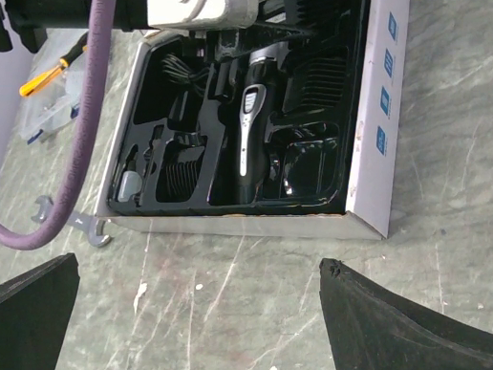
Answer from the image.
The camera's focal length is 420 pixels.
Distance from the end of the fingers to the slim black-and-silver electric hair clipper at (247,129), please.
7.8 inches
The silver open-end wrench at (96,231) left of the gripper? Write 1 for yes and 0 for no.
1
Is the silver open-end wrench at (96,231) beyond where the jaws end up after a 7 inches advance along their pointing direction? Write 1 for yes and 0 for no.
1
